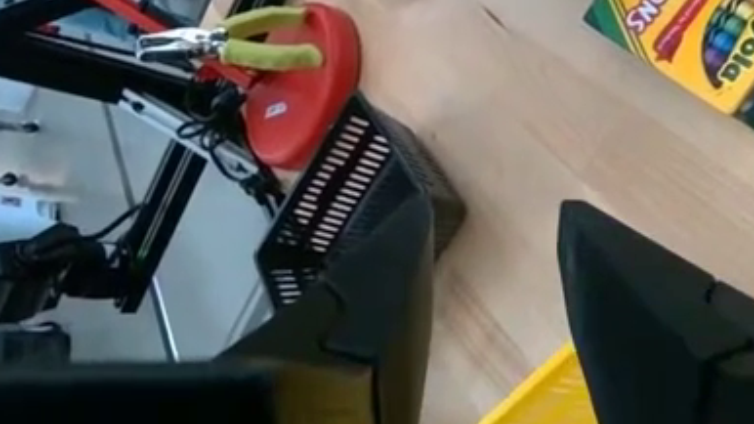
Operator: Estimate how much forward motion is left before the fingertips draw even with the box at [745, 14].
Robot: approximately 164 millimetres
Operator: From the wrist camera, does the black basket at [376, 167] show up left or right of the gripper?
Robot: left
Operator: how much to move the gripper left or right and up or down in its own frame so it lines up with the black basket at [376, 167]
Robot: 60 millimetres left / 130 millimetres down
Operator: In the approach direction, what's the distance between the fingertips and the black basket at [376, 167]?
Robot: approximately 311 millimetres
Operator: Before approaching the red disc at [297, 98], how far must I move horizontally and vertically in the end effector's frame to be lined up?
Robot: 133 millimetres left / 111 millimetres down
